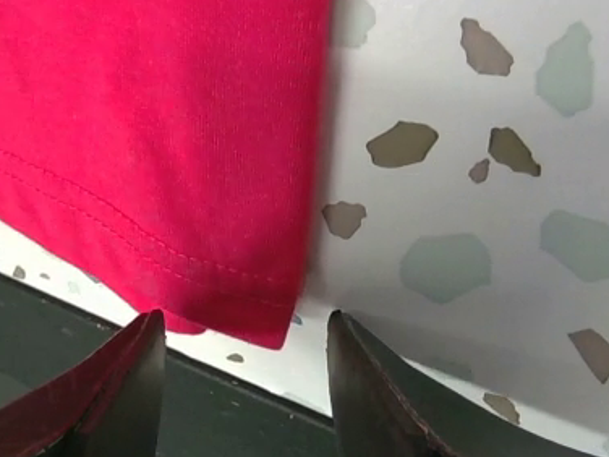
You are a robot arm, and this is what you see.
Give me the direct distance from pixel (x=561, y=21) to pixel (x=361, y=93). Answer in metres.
0.034 m
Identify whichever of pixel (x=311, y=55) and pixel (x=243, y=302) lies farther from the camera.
pixel (x=243, y=302)
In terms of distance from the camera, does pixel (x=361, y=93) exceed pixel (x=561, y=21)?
yes
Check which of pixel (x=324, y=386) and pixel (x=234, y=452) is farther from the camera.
pixel (x=234, y=452)
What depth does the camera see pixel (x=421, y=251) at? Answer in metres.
0.128 m
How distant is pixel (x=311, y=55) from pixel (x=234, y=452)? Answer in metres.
0.151 m
